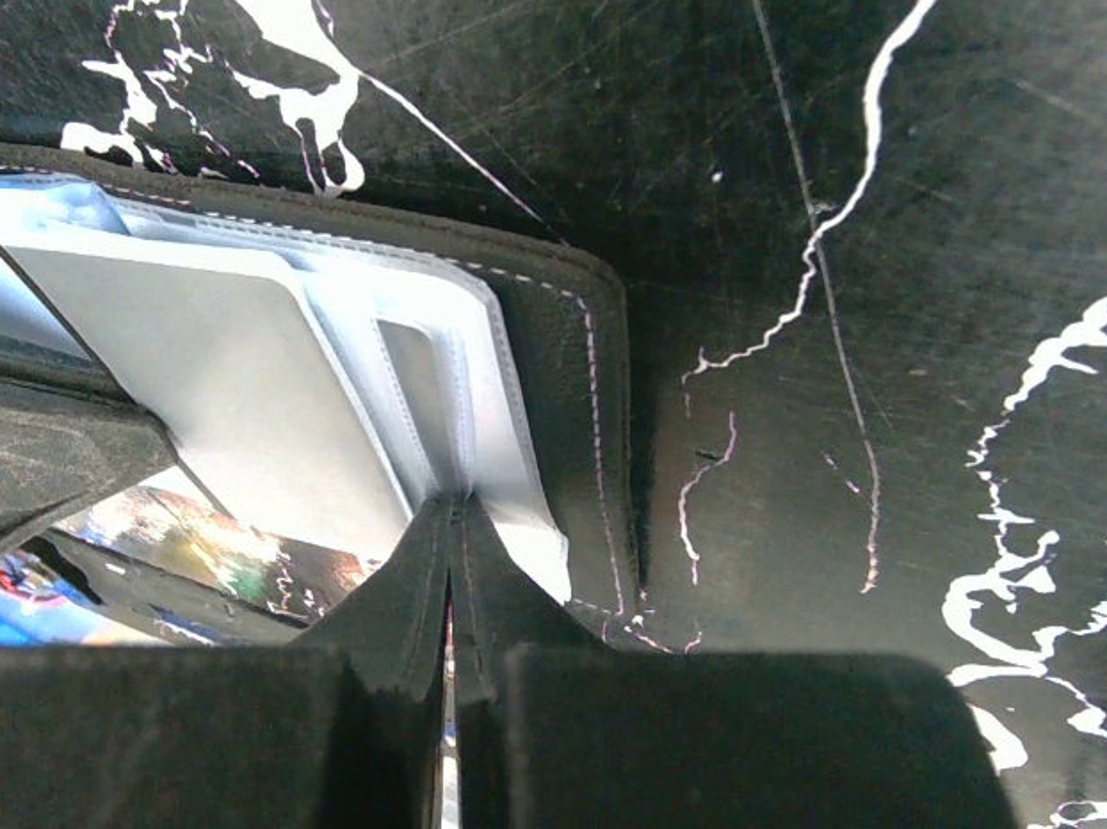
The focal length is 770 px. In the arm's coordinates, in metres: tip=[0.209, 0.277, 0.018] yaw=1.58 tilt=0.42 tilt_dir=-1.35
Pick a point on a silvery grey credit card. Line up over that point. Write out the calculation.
Silvery grey credit card: at (223, 394)
Spot straight below the gripper: (432, 476)
Error right in the image ≈ -0.034 m
Error up in the image ≈ 0.024 m
Image right, in the arm's axes = (cos(yaw), sin(yaw)) = (cos(1.58), sin(1.58)) = (-0.009, 1.000)
Image up, in the arm's axes = (-sin(yaw), cos(yaw)) = (-1.000, -0.009)
Move = error right · image right + error up · image up = -0.034 · (-0.009, 1.000) + 0.024 · (-1.000, -0.009) = (-0.024, -0.034) m
Goal = tip + move = (0.209, 0.277) + (-0.024, -0.034) = (0.185, 0.243) m
Length of the move = √((-0.024)² + (-0.034)²) = 0.042 m
Lined up before moving (within 0.02 m)? 0.042 ≥ 0.02, so no
